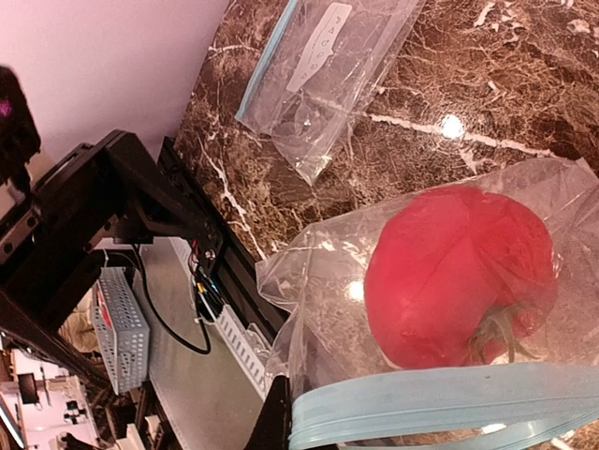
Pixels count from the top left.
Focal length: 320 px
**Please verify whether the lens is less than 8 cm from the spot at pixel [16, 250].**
No

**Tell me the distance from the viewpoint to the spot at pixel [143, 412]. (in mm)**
656 mm

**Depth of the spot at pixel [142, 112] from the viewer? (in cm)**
52.2 cm

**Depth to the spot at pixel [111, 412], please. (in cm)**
204.7 cm

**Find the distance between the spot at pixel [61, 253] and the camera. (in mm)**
158 mm

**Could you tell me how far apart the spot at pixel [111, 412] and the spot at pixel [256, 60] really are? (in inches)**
110.5 in

